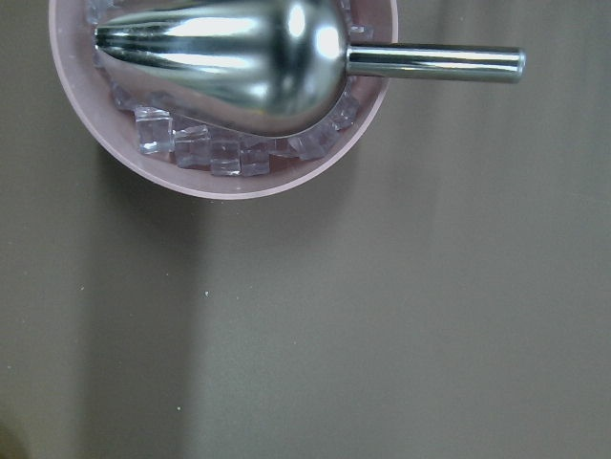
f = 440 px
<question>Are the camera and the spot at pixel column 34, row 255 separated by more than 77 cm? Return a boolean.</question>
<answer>false</answer>
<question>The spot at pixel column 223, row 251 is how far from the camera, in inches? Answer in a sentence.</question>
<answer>The spot at pixel column 223, row 251 lies at roughly 14 in from the camera.</answer>
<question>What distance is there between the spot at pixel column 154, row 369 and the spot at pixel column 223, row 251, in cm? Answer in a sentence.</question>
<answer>The Euclidean distance from the spot at pixel column 154, row 369 to the spot at pixel column 223, row 251 measures 11 cm.</answer>
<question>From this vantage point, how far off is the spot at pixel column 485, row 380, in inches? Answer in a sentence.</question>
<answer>Looking through the camera, the spot at pixel column 485, row 380 is about 15 in away.</answer>
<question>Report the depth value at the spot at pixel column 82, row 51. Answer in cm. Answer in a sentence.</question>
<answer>Looking through the camera, the spot at pixel column 82, row 51 is about 27 cm away.</answer>
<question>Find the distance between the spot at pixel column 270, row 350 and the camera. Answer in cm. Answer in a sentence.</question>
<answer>The camera sees the spot at pixel column 270, row 350 at a depth of 37 cm.</answer>
